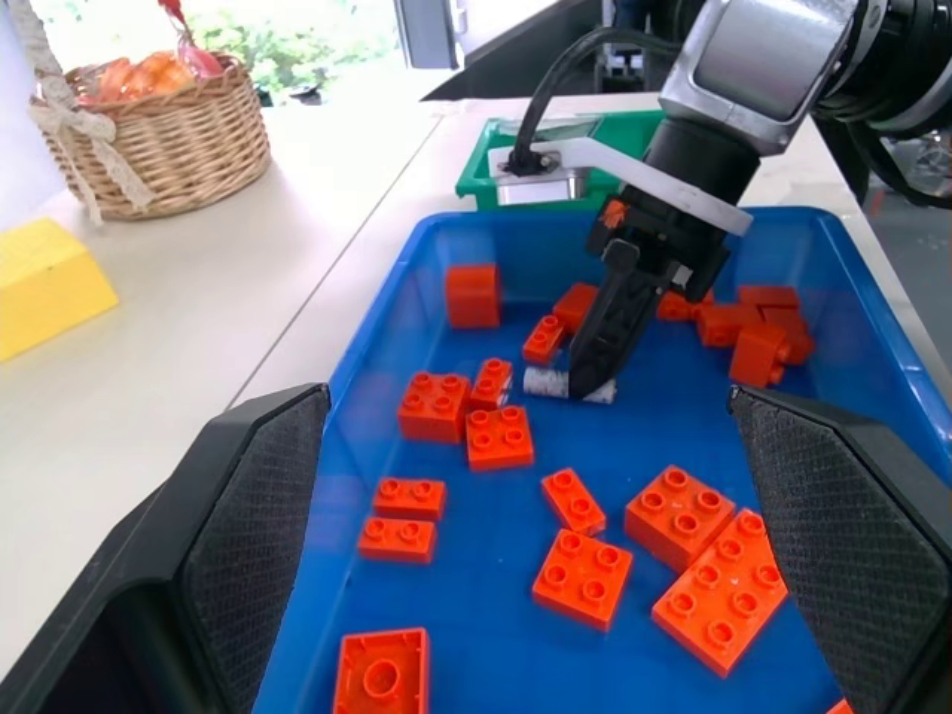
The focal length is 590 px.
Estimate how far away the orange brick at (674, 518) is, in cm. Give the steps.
Real span ~ 3.4 cm
Edge pixels: (650, 550), (702, 483)
Span in the image = sqrt((702 - 650)**2 + (550 - 483)**2) = 85 px
Distance from the camera = focal length * real span / span in the image = 590 * 3.4 / 85 = 23.6 cm
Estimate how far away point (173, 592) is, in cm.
5.6
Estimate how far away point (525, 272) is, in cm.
35.8
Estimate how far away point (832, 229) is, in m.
0.294
